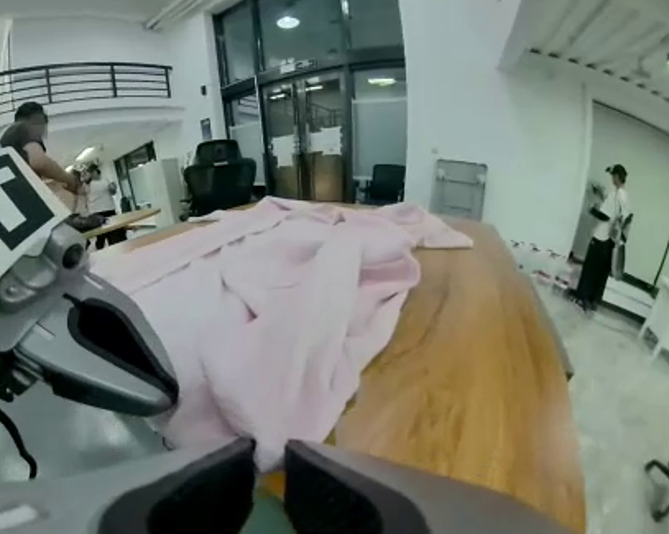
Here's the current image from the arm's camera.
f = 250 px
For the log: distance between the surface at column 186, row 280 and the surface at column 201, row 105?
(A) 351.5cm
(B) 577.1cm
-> (B)
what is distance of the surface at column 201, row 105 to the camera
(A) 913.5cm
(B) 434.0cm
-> (B)
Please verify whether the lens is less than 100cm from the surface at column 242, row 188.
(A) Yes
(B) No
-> (B)
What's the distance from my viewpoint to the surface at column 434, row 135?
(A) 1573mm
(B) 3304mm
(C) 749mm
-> (B)
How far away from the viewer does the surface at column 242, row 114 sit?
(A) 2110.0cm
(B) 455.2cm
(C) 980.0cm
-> (B)
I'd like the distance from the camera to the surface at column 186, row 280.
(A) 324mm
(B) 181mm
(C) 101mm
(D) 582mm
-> (A)
